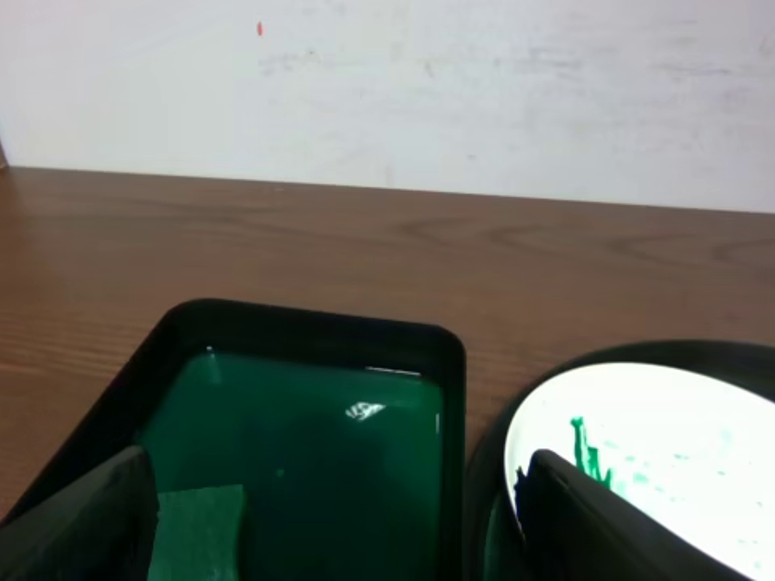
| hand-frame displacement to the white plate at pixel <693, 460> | right 191mm, down 134mm, forward 142mm |
